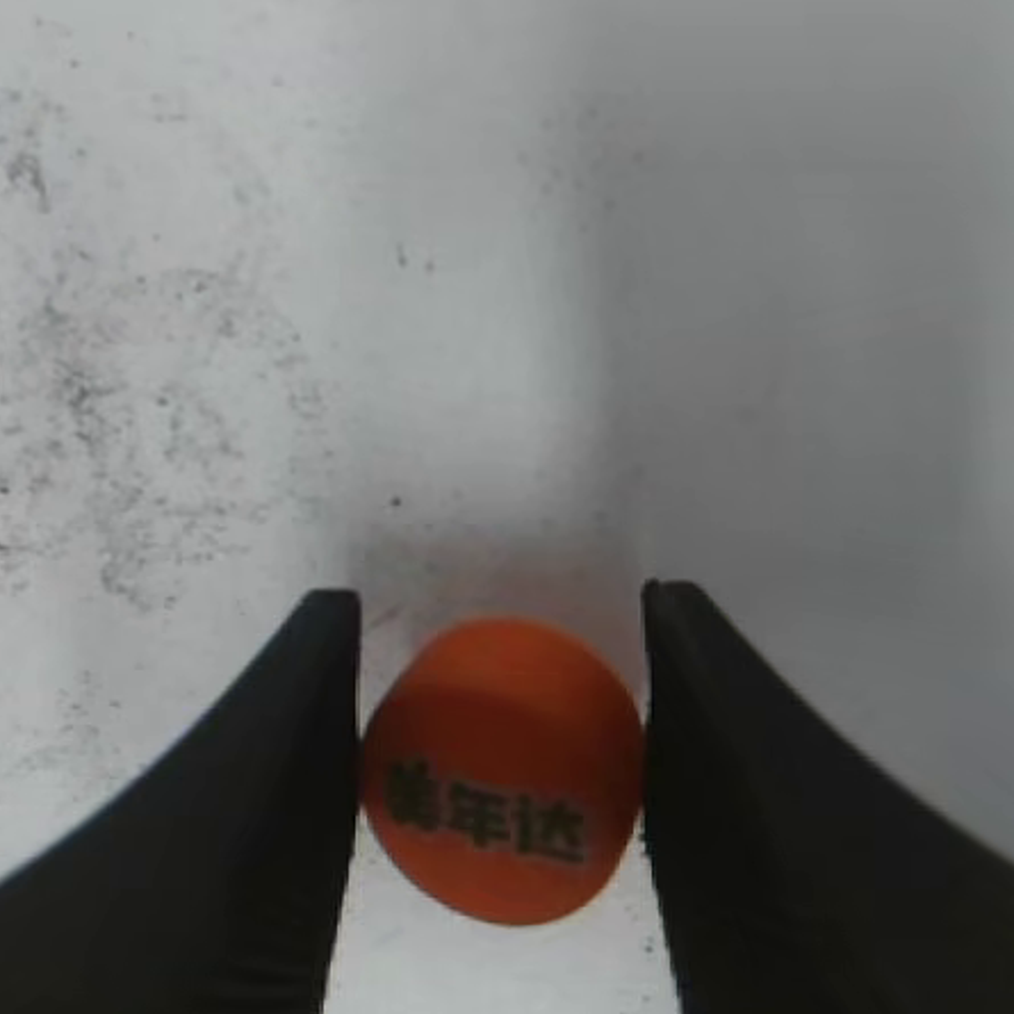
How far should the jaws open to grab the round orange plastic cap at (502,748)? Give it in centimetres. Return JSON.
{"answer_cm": 3}
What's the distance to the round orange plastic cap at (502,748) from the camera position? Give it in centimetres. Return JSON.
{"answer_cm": 10}
